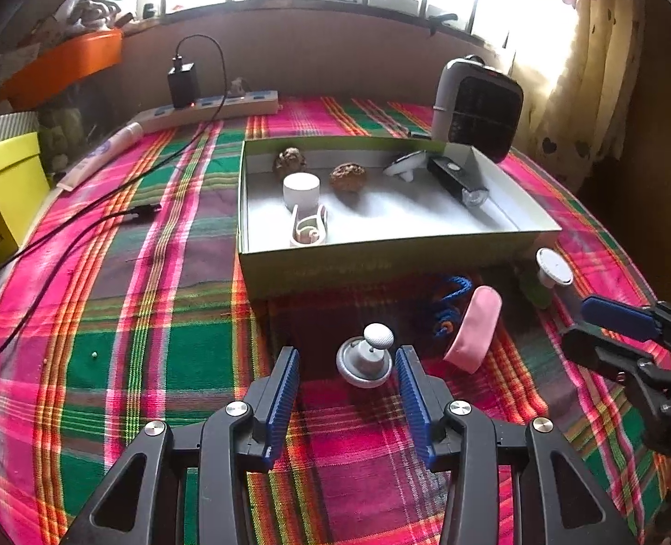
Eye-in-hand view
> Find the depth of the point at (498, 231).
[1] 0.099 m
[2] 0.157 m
[2] 0.157 m
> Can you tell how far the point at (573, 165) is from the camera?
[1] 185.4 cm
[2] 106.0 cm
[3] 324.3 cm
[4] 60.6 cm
[4] 60.6 cm
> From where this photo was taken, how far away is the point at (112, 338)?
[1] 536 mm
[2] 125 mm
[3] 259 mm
[2] 125 mm
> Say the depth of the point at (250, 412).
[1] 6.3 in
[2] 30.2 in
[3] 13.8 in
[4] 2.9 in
[4] 2.9 in
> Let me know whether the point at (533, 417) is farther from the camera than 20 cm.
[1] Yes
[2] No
[2] No
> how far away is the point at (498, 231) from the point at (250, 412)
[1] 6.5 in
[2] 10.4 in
[1] 6.5 in
